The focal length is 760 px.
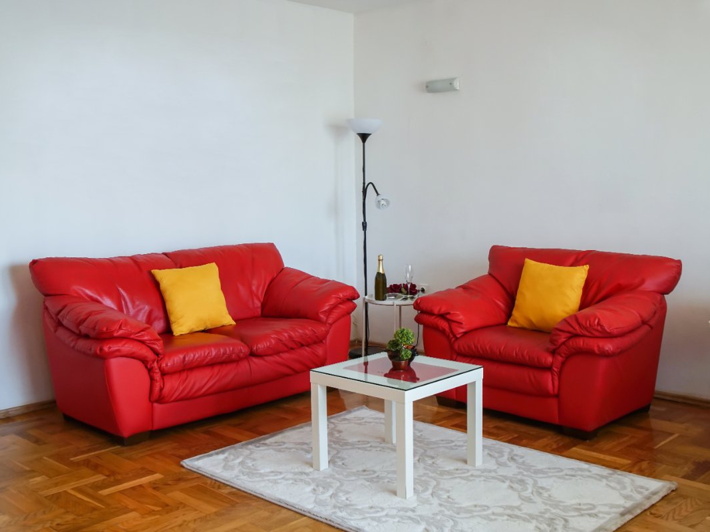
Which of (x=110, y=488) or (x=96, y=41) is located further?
(x=96, y=41)

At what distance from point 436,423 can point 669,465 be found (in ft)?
4.14

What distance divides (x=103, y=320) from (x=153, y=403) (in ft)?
1.72

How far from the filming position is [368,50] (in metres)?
6.27

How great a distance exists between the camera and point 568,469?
11.5 feet

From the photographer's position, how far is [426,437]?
402cm

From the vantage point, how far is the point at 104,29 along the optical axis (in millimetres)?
4837

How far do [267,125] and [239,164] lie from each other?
407mm

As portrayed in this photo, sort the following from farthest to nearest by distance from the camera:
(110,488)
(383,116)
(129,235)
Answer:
1. (383,116)
2. (129,235)
3. (110,488)

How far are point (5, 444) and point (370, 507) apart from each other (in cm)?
213

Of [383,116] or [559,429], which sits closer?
[559,429]

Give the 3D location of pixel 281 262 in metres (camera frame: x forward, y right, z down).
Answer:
(5.49, -0.53, -0.03)

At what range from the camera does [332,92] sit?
6265 millimetres

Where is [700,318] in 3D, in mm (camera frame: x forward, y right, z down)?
(4590, 2083, 315)

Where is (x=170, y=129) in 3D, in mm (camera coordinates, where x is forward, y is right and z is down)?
(5229, -1270, -942)

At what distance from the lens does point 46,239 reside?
4668mm

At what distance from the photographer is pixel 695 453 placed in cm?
372

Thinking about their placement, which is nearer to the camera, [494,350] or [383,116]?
[494,350]

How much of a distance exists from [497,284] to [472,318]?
0.47m

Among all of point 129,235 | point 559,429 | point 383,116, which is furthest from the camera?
point 383,116

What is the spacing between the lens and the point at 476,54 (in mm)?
5547

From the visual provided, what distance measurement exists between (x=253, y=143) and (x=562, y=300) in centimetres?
262

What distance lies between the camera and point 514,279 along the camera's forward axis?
15.9 feet
